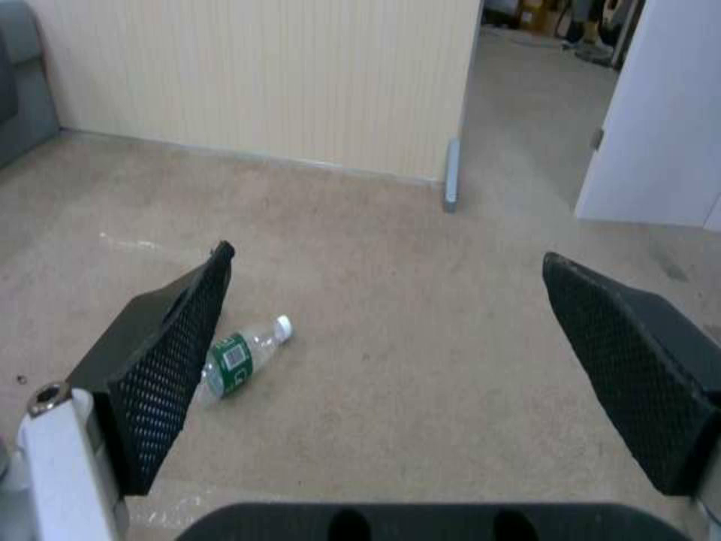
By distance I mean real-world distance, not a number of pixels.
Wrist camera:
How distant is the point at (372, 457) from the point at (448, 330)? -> roughly 26.5 cm
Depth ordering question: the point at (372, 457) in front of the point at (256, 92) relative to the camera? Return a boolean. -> true
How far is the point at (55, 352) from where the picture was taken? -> It's roughly 60.2 cm from the lens.
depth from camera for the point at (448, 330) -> Maybe 71.4 cm.
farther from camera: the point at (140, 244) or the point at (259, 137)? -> The point at (259, 137) is deeper.
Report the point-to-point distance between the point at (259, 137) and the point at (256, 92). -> Somewhere around 9.9 cm.
